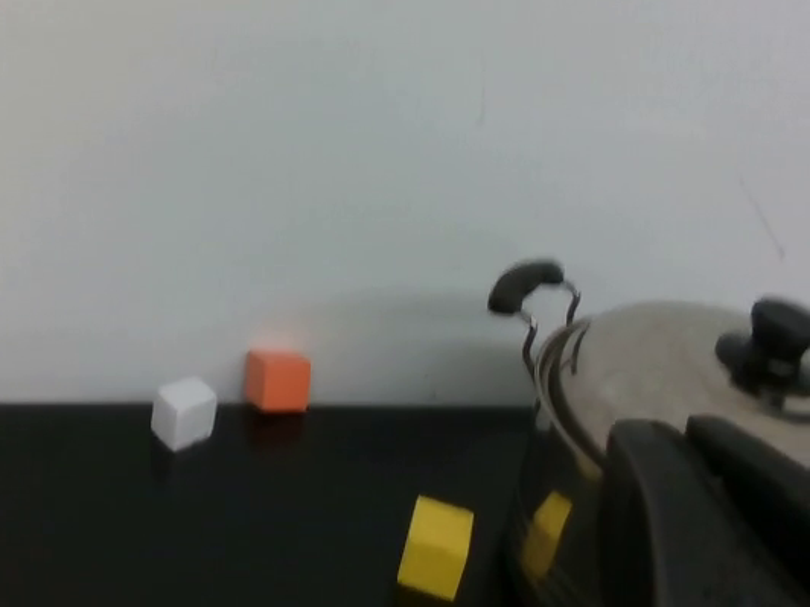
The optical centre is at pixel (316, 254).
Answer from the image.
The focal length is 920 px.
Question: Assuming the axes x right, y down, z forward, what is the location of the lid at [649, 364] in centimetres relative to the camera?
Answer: (19.2, 6.4, 53.3)

